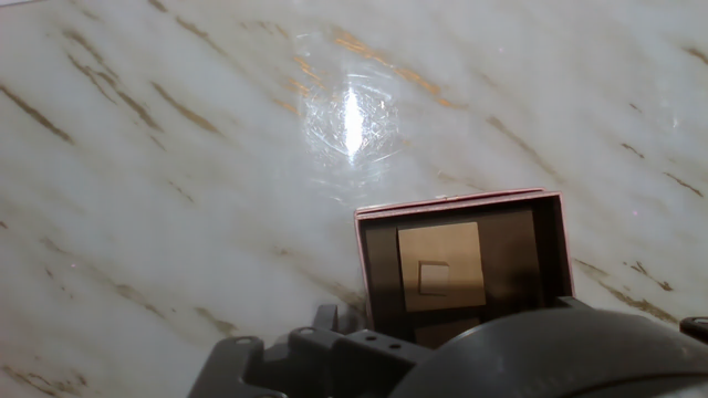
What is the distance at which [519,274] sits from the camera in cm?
42.0

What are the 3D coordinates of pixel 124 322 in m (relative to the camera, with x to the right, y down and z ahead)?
(-0.202, 0.104, 0.430)

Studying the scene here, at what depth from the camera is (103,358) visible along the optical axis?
430 millimetres

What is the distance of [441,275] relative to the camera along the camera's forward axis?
1.185 ft

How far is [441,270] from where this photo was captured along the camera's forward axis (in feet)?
1.185

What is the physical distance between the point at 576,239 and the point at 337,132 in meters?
0.223

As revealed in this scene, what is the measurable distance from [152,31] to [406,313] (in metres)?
0.315

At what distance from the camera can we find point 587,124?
425mm

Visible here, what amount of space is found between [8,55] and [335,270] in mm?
335

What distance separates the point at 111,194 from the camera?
0.428m

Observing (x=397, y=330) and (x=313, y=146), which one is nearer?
(x=397, y=330)

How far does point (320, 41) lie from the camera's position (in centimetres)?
42.5

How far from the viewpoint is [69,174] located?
1.404 ft

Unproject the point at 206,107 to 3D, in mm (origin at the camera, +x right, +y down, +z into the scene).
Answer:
(-132, -80, 427)

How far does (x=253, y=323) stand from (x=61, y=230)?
182mm

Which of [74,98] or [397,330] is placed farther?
[74,98]

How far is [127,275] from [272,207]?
137 millimetres

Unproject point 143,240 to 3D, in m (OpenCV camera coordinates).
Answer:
(-0.186, 0.034, 0.428)

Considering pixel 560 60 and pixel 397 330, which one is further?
pixel 560 60

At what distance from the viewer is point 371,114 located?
42.6 cm

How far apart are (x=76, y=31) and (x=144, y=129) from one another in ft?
0.332
